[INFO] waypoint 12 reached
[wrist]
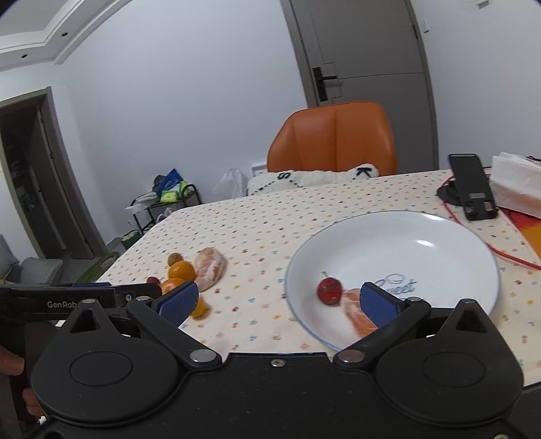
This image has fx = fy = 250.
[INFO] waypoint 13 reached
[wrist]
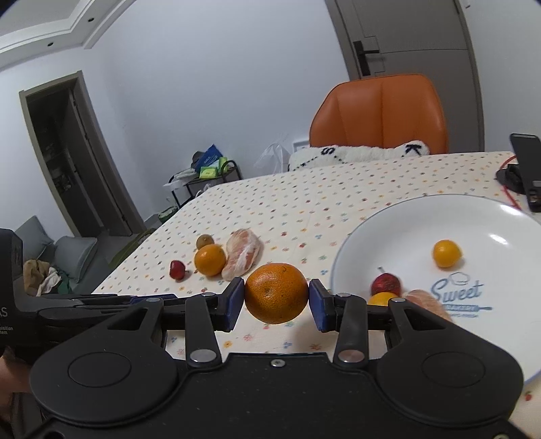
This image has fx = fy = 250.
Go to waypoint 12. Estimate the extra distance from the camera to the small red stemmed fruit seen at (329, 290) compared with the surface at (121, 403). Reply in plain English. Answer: The small red stemmed fruit seen at (329, 290) is farther by 0.190 m.
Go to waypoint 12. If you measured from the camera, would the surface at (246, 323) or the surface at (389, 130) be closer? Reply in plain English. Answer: Pretty sure it's the surface at (246, 323).
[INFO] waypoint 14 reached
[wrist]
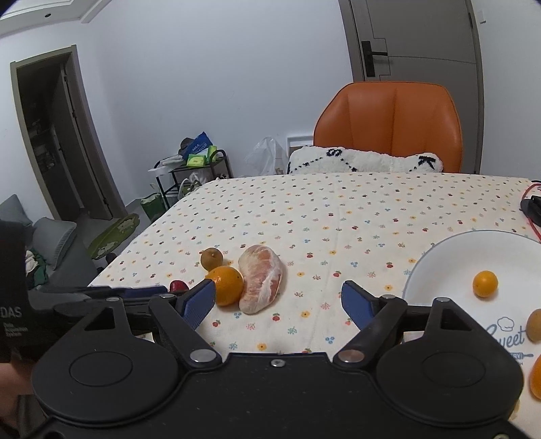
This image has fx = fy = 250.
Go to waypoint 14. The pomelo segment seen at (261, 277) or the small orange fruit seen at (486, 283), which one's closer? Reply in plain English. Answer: That would be the small orange fruit.
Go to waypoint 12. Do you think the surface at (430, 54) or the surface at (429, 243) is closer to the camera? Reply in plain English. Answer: The surface at (429, 243), it seems.
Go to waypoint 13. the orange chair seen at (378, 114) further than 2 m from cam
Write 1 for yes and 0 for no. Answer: 0
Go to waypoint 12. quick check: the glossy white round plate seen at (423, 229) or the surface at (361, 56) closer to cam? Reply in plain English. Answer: I'd say the glossy white round plate seen at (423, 229).
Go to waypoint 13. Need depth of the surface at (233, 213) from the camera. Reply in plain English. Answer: Somewhere near 0.436 m.
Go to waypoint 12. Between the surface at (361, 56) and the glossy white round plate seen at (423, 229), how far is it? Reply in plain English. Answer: 1.566 m or so.
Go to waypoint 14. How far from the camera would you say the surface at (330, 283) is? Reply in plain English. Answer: It's roughly 0.234 m from the lens.
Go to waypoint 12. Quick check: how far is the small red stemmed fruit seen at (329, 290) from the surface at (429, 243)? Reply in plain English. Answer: They're about 0.132 m apart.
